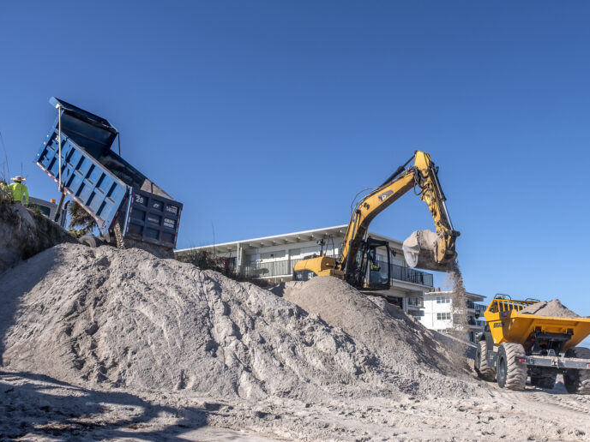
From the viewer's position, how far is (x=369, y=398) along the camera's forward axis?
29.9 ft

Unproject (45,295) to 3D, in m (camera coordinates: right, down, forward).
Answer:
(-4.97, 1.50, 10.14)

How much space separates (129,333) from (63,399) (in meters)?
2.49

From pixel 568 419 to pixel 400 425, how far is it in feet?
10.4

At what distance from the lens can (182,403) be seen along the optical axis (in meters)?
7.27

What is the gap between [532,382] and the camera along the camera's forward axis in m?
13.8

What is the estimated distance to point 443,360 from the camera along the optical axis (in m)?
14.0

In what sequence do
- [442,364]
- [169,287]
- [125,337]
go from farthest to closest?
[442,364]
[169,287]
[125,337]

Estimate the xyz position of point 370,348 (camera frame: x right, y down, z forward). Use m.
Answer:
(1.70, 2.88, 11.29)

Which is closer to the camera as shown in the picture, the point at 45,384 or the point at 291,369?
the point at 45,384

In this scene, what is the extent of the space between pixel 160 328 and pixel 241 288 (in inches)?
107

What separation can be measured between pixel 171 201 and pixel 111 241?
79.6 inches

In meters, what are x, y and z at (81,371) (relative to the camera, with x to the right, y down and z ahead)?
(-3.43, 2.43, 8.17)

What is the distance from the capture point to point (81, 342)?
8843 mm

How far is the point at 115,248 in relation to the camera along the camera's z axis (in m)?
12.3

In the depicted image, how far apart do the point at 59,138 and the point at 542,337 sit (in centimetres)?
1480

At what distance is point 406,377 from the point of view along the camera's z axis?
10.4 meters

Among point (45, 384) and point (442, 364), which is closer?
point (45, 384)

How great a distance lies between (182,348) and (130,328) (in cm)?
104

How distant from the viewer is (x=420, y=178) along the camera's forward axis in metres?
15.0

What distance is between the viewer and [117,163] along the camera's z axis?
16777mm

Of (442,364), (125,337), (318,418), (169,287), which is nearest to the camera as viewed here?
(318,418)

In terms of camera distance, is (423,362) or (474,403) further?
(423,362)
